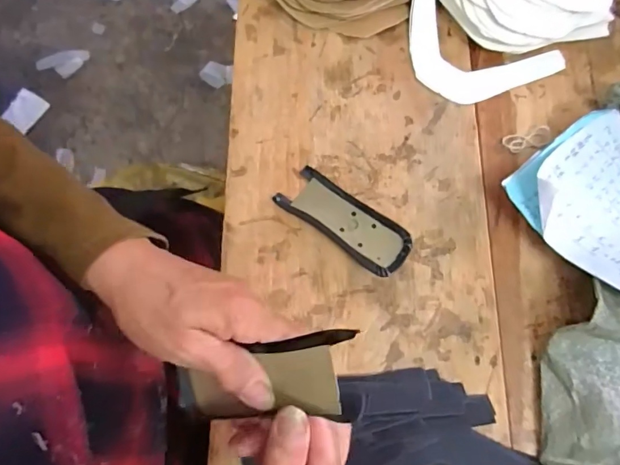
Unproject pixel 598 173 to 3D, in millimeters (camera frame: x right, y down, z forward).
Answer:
(261, -53, 393)

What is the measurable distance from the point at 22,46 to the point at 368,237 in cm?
131.0

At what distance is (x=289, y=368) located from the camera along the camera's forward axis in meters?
0.274

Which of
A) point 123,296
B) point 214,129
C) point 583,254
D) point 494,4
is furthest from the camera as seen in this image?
point 214,129

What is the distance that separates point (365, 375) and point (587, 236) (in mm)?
221

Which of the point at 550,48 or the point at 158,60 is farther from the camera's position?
the point at 158,60

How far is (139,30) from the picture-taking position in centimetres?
124.7

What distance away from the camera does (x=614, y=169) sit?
1.295ft

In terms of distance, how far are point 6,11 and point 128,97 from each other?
47.1 cm

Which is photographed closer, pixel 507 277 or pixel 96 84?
pixel 507 277

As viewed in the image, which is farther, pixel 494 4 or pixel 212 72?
pixel 212 72

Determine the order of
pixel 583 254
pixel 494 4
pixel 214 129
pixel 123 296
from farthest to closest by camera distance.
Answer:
pixel 214 129 > pixel 494 4 > pixel 583 254 > pixel 123 296

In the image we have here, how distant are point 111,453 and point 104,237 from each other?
0.473 ft

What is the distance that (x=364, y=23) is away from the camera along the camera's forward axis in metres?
0.430

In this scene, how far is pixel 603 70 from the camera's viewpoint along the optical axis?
428mm

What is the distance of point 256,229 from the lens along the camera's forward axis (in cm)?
40.2

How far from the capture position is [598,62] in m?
0.429

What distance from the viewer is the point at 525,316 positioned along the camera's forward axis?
388 millimetres

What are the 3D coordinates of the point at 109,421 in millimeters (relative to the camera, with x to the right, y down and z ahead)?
(-124, 116, 302)

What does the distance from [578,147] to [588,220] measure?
67 mm

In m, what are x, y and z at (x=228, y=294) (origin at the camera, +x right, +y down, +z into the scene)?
(-0.046, 0.034, 0.269)

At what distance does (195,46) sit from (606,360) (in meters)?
1.199

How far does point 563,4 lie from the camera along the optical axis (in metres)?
0.408
